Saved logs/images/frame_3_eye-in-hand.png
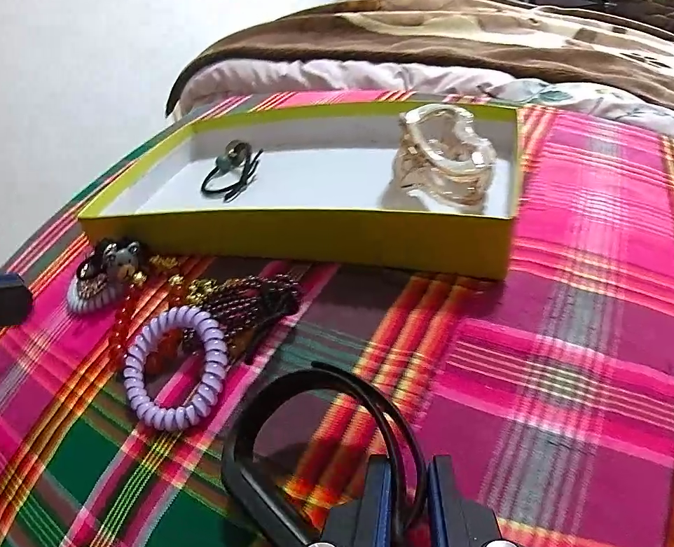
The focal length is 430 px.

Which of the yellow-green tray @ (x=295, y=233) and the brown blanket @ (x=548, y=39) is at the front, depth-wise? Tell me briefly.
the yellow-green tray
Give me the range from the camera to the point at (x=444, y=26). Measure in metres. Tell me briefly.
The camera is 0.917 m from the point at (x=444, y=26).
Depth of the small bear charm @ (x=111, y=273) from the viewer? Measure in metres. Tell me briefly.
Somewhere near 0.226 m.
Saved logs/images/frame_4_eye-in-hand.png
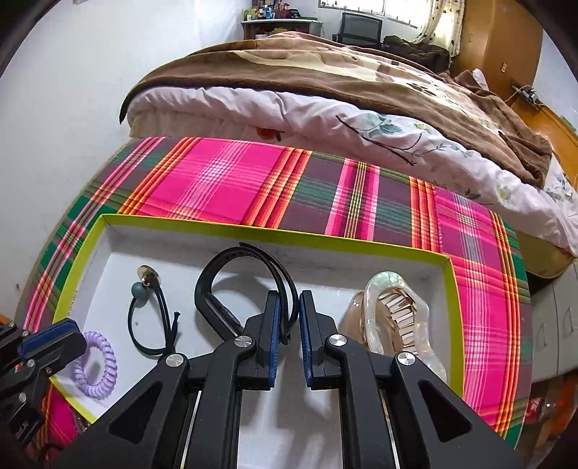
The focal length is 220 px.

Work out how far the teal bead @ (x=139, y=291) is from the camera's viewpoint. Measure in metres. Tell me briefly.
Approximately 0.130 m.
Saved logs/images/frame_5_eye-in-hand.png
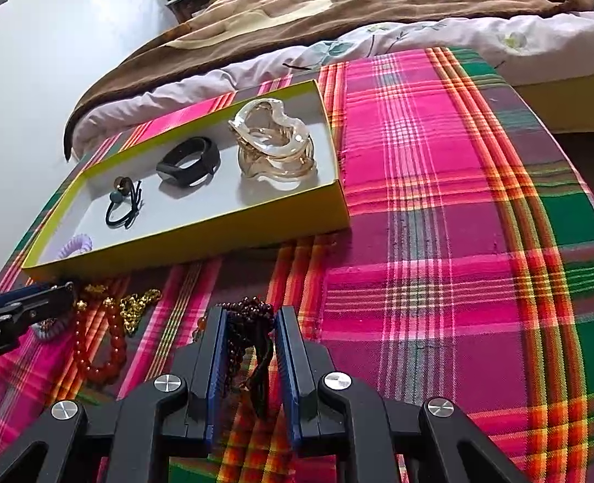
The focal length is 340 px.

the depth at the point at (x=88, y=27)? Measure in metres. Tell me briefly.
Estimated at 1.388 m.
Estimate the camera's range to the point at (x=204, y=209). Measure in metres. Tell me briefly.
The camera is 0.246 m from the point at (x=204, y=209).
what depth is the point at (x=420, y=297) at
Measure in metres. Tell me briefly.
Depth: 0.152 m.
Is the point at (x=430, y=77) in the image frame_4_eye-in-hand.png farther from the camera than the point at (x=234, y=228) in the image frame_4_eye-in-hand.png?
yes
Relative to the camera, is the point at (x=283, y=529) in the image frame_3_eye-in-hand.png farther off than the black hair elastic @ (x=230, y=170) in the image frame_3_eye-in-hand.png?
no
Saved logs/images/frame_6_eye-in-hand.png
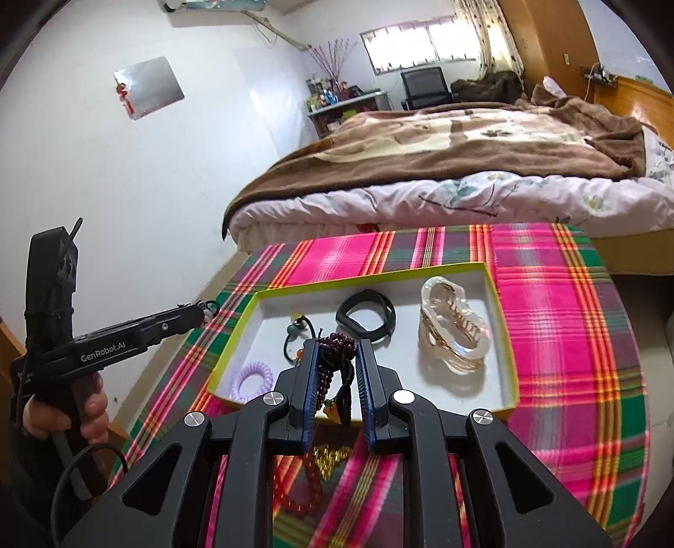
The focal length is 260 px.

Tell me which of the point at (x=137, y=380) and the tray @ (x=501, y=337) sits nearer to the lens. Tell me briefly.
The closer one is the tray @ (x=501, y=337).
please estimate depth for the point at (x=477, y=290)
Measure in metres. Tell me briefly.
0.240 m, roughly.
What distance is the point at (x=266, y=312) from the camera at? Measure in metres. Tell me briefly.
About 0.339 m.
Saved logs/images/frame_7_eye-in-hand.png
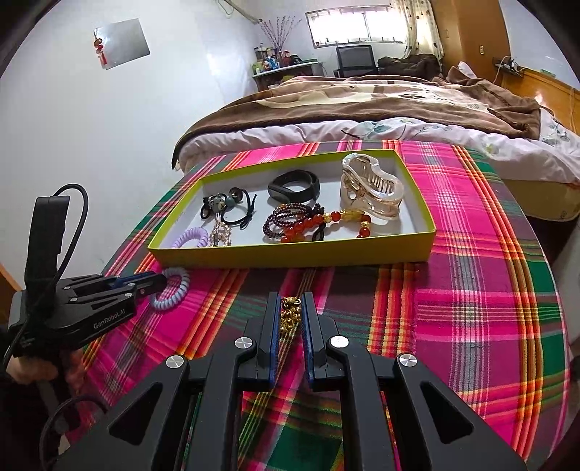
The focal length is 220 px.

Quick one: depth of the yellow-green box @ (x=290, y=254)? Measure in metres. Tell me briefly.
Maybe 0.175 m.
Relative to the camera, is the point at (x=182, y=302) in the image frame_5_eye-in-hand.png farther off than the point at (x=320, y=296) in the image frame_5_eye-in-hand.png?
yes
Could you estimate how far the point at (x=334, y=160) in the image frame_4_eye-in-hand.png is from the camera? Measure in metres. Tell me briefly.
About 0.224 m.
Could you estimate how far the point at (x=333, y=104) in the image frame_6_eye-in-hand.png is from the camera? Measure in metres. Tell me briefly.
Close to 2.173 m.
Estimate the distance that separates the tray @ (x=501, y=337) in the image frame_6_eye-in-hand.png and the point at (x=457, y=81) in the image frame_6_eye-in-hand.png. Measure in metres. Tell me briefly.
Somewhere around 2.504 m.
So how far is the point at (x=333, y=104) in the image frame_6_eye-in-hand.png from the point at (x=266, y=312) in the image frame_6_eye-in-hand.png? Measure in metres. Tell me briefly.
Close to 2.604 m.
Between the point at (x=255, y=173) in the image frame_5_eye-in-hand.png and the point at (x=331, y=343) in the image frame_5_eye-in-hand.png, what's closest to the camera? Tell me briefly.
Looks like the point at (x=331, y=343) in the image frame_5_eye-in-hand.png.
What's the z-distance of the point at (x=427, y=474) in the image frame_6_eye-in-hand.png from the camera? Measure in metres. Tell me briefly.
0.046 m.
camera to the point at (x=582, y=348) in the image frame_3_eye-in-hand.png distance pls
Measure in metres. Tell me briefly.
Around 0.151 m.
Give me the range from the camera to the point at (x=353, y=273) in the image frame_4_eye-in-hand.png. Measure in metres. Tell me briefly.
That's 0.150 m.
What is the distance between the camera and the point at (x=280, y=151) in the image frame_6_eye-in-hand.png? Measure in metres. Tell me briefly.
Roughly 1.945 m.
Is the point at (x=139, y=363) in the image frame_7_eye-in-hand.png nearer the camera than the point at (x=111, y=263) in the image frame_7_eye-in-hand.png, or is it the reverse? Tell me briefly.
I'd say the point at (x=139, y=363) in the image frame_7_eye-in-hand.png.
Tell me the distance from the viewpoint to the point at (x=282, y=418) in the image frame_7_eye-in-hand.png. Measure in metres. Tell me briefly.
Close to 0.107 m.
